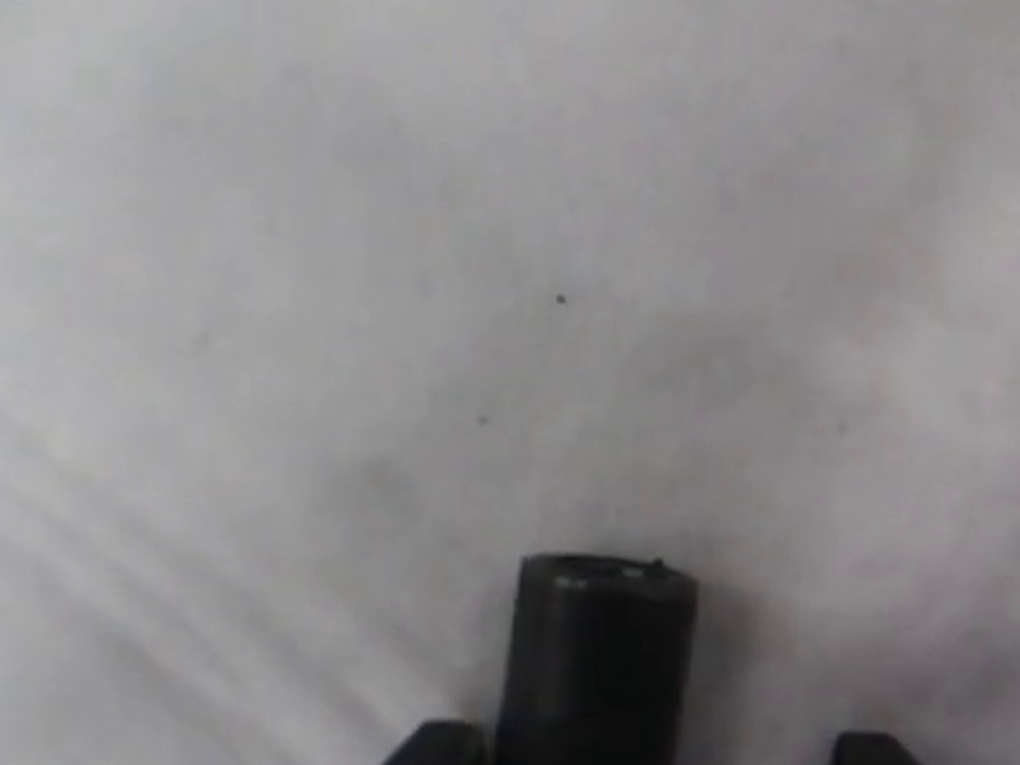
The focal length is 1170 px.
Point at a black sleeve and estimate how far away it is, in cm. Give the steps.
Position in the image: (585, 740)
Edges: (496, 733), (674, 759)
Apparent span = sqrt((674 - 496)^2 + (759 - 733)^2) = 180 px
Physical span: about 1.7 cm
Distance from the camera = focal length * physical span / apparent span = 1170 * 1.7 / 180 = 11.1 cm
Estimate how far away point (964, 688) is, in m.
0.118
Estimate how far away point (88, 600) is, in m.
0.118
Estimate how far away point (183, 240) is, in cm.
11.5
